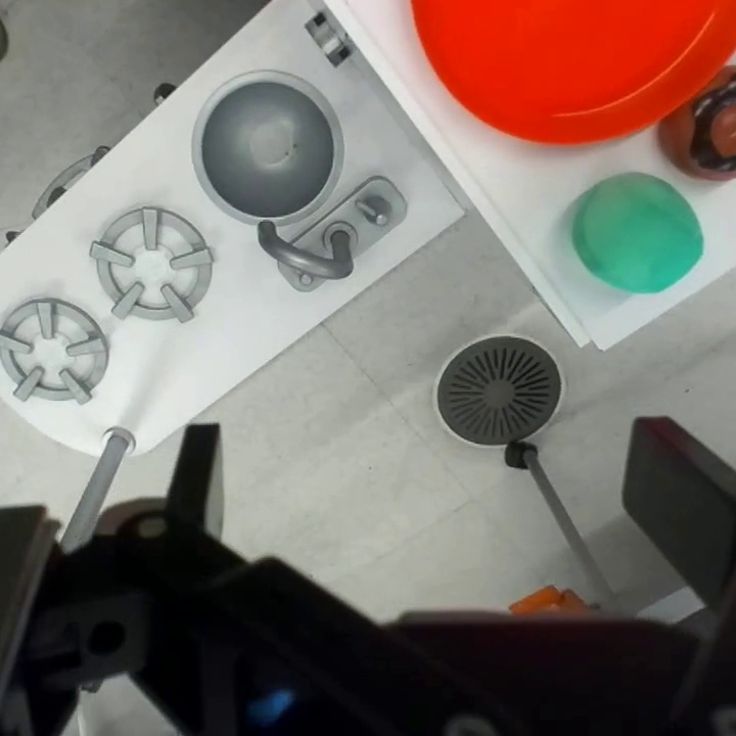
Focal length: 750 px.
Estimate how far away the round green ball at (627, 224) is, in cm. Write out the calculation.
Real size ≈ 7.1 cm
Edge pixels: (593, 185), (678, 283)
Apparent size = sqrt((678 - 593)^2 + (283 - 185)^2) = 130 px
Depth = focal length * real size / apparent size = 750 * 7.1 / 130 = 41.0 cm
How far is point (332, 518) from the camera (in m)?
1.527
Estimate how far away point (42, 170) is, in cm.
125.9
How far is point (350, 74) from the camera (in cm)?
76.8
